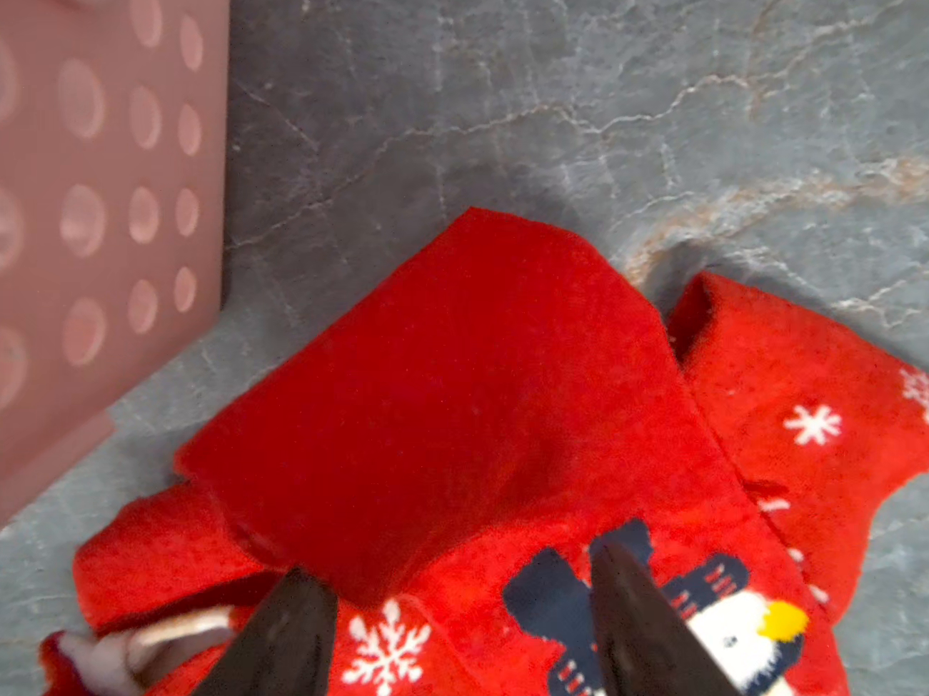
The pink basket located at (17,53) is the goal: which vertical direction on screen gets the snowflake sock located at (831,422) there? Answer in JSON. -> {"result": "up"}
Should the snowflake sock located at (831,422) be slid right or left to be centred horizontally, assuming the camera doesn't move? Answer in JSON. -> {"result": "left"}
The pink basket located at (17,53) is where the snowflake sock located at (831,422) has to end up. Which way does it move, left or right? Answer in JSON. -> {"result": "left"}
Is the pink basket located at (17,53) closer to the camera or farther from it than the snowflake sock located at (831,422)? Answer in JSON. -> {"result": "closer"}
